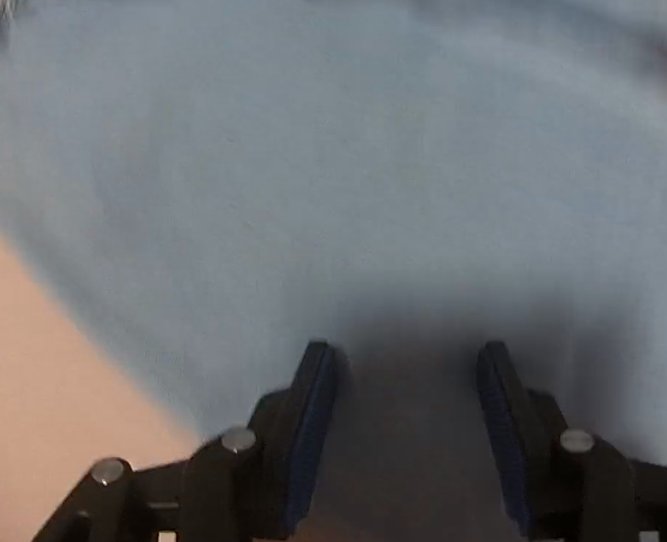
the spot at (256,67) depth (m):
0.150
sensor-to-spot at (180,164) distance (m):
0.149
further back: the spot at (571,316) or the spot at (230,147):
spot at (230,147)
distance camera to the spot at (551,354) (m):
0.110
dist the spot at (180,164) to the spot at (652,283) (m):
0.155
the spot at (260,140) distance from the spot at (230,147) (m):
0.011
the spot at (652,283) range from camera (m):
0.105
